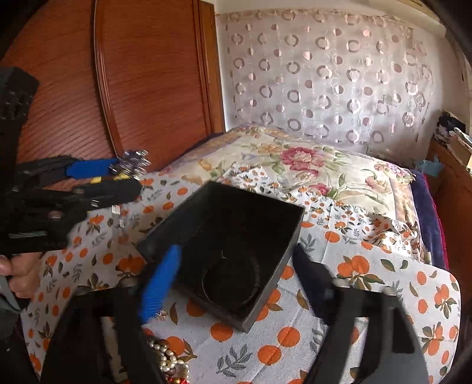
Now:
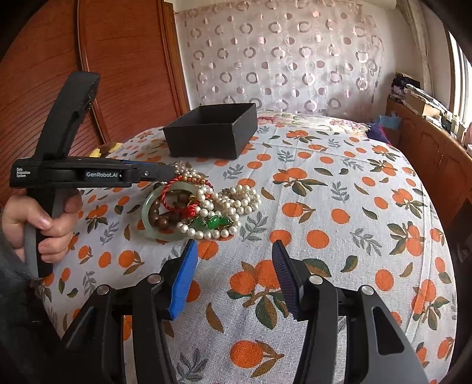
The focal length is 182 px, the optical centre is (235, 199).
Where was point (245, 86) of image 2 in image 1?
[286, 104]
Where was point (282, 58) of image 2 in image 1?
[328, 79]
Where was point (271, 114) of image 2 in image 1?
[311, 145]
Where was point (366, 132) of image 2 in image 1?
[411, 183]
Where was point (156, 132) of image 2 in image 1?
[157, 187]
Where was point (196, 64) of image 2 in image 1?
[234, 73]
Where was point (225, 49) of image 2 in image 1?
[267, 61]
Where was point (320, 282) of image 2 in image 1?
on the gripper
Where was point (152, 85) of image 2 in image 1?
[180, 94]
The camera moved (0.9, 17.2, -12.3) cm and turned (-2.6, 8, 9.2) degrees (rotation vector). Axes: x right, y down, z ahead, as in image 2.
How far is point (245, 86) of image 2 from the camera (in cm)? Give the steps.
Same point in image 1: (286, 104)
Lens distortion: too large to triangulate
Depth ≈ 184.9 cm
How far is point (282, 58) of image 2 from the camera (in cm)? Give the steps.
Same point in image 1: (328, 79)
Lens distortion: too large to triangulate
Depth ≈ 148.9 cm
